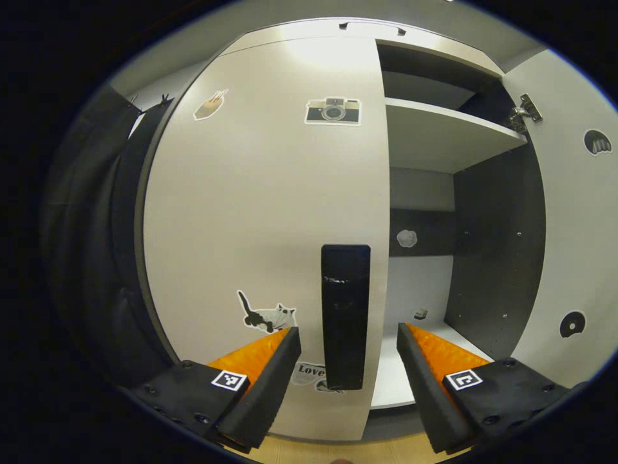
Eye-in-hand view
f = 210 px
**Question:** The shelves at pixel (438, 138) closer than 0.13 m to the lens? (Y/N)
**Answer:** N

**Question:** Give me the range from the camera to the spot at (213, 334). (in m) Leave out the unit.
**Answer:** 0.177

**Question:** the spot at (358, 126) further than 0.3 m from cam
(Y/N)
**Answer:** N

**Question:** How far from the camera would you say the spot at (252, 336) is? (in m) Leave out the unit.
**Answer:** 0.167

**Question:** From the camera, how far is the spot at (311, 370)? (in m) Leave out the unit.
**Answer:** 0.160

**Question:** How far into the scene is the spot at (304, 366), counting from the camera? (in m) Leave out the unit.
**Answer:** 0.161

